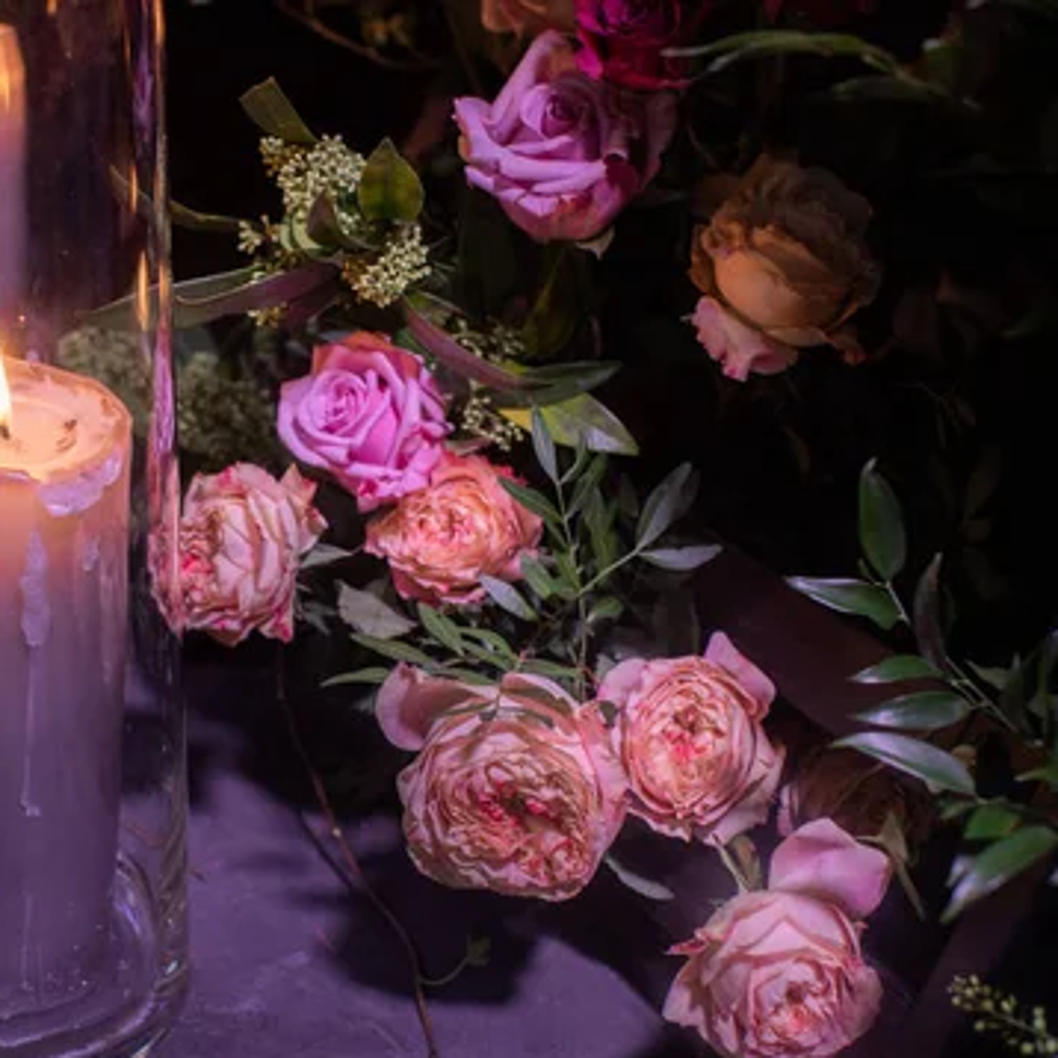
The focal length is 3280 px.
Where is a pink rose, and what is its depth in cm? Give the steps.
Location: (787, 958)
Edge pixels: (731, 1056), (855, 843)
Size in the image = sqrt((855 - 731)^2 + (1056 - 843)^2) = 246 px
True size: about 7.1 cm
Distance = focal length * true size / size in the image = 3280 * 7.1 / 246 = 94.7 cm
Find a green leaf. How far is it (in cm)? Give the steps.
Location: (914, 760)
Edge pixels: (846, 737), (973, 784)
Size in the image = sqrt((973 - 846)^2 + (784 - 737)^2) = 135 px
True size: about 3.7 cm
Distance = focal length * true size / size in the image = 3280 * 3.7 / 135 = 89.9 cm
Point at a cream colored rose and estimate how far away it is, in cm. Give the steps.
Location: (503, 784)
Edge pixels: (385, 684), (598, 864)
Size in the image = sqrt((598 - 385)^2 + (864 - 684)^2) = 279 px
True size: about 8.3 cm
Distance = focal length * true size / size in the image = 3280 * 8.3 / 279 = 97.6 cm
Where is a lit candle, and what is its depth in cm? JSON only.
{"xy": [10, 675], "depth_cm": 94.3}
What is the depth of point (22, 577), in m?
0.93
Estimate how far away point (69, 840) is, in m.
0.97
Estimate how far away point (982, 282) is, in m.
0.93
